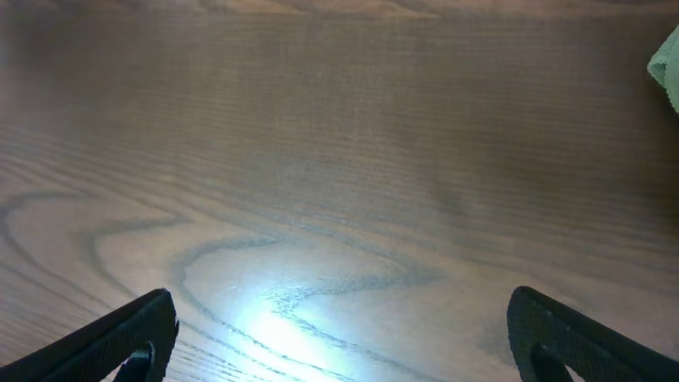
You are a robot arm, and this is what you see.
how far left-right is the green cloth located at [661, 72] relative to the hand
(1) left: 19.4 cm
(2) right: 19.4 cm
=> 2
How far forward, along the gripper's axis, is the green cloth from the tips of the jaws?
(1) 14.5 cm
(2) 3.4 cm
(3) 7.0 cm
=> 1
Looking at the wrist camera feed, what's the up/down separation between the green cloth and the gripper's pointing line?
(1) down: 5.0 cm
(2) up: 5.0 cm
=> 2
